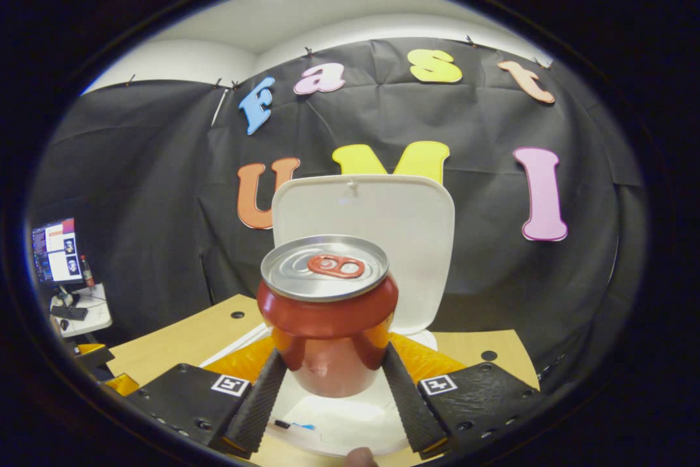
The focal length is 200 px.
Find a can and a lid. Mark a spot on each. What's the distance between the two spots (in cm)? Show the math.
Can: pixel (326, 296), depth ≈ 7.1 cm
Lid: pixel (323, 268), depth ≈ 8.7 cm
Difference across the image ≈ 0.9 cm
Depth difference = 8.7 − 7.1 = 1.6 cm
Distance = √(difference across the image² + depth difference²) = √(0.9² + 1.6²) = 1.8 cm
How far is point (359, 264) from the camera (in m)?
0.087
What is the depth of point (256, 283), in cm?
80.9
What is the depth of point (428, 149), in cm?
47.1
